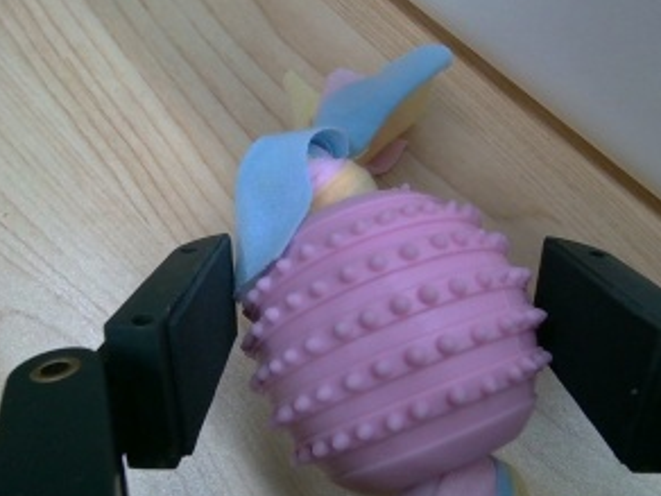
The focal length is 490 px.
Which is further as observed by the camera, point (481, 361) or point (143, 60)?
point (143, 60)

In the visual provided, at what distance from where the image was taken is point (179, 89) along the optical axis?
5.88 inches

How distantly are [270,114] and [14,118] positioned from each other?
75 mm

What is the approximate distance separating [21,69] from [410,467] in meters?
0.16

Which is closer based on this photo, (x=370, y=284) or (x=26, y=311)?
(x=370, y=284)

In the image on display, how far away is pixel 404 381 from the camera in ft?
0.22

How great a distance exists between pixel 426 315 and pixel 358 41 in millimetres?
112

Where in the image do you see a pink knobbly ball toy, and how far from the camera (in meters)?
(397,322), 0.070 meters

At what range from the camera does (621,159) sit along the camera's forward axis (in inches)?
5.15

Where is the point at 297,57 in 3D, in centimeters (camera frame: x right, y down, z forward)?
(-1.0, -5.9, 15.2)

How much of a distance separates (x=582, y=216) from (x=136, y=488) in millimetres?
135

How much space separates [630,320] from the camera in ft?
0.23

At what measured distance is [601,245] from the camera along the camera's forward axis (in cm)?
13.3

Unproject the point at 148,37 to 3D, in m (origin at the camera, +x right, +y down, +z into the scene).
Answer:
(-0.057, -0.066, 0.155)

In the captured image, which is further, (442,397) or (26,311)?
(26,311)

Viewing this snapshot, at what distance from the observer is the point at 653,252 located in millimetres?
133

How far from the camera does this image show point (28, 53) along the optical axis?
15.4 cm

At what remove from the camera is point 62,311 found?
0.13 meters
